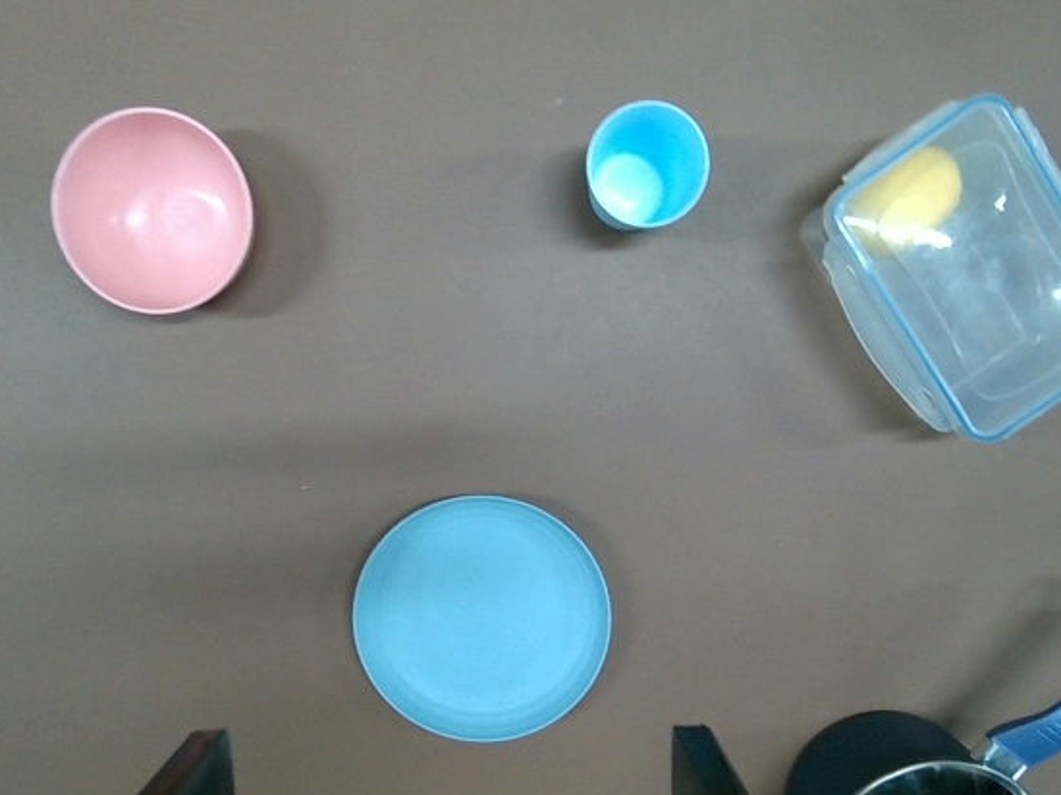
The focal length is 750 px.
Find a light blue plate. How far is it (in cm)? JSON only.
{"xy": [481, 597], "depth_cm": 59.9}
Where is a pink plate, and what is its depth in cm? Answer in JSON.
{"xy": [149, 201], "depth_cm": 54.5}
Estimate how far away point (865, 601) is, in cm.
59.6
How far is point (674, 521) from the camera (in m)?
0.589
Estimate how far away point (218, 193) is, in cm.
54.4
